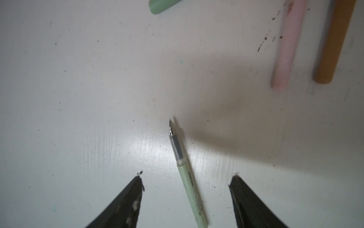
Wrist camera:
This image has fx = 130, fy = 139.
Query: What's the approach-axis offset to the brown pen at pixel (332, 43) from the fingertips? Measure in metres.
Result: 0.051 metres from the fingertips.
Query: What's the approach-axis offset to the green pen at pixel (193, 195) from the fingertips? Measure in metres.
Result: 0.025 metres from the fingertips.
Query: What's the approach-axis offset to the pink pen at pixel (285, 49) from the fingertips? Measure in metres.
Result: 0.061 metres from the fingertips.
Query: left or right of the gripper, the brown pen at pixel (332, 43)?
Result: Should be right.
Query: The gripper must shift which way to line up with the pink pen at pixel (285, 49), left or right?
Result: The answer is right.
